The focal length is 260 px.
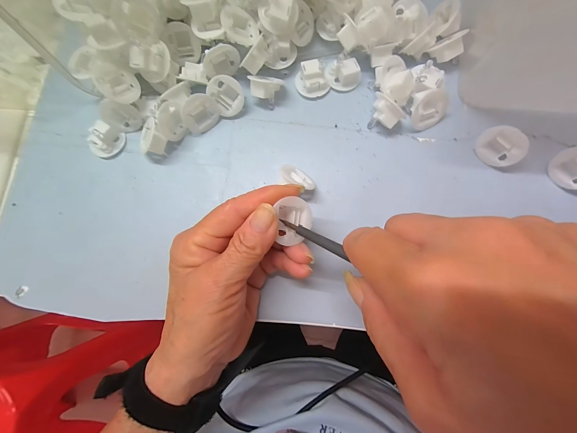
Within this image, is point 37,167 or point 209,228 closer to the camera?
point 209,228

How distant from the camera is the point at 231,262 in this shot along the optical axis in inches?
6.00

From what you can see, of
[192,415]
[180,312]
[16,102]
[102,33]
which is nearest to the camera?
[180,312]

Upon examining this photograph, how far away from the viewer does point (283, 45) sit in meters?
0.223

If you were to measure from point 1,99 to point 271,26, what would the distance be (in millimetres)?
409

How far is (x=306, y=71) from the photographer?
226mm

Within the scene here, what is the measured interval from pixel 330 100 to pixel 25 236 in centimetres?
29.8

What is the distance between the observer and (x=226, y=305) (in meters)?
0.148

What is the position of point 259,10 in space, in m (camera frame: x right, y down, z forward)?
(-0.024, -0.168, 0.211)

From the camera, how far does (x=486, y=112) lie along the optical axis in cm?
22.8

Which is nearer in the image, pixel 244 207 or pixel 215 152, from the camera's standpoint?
pixel 244 207

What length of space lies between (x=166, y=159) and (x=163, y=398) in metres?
0.186

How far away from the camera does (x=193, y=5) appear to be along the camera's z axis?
0.666 feet

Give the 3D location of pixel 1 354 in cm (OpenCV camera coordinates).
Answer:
(-76.3, 36.7, 68.6)

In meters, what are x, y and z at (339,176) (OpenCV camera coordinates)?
(0.045, -0.035, 0.226)

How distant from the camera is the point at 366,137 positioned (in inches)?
9.01

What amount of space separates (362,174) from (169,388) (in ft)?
0.675

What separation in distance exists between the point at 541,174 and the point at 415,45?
14.8 centimetres

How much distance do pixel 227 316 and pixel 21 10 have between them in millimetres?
415

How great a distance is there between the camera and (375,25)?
20.6cm

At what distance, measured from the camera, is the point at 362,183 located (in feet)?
0.734

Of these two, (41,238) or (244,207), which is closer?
(244,207)

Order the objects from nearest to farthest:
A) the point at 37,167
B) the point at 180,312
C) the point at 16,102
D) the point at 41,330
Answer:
1. the point at 180,312
2. the point at 37,167
3. the point at 16,102
4. the point at 41,330
